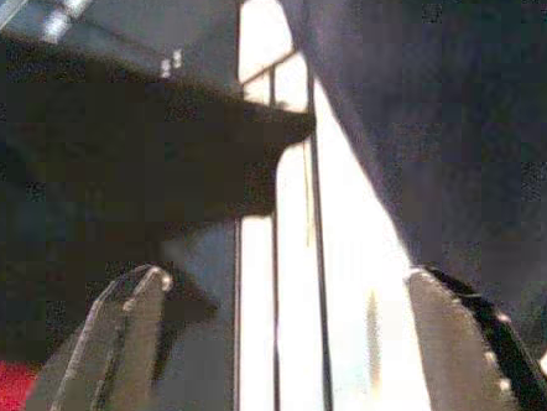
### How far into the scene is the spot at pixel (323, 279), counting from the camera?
105.0 centimeters.

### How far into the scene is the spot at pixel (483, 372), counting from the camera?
7.9 centimeters.

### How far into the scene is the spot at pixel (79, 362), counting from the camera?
7.5 centimeters.

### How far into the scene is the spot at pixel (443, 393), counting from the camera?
9.2 centimeters.

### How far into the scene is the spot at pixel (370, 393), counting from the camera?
91.1 centimeters.

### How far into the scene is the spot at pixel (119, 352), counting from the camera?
7.5 centimeters.

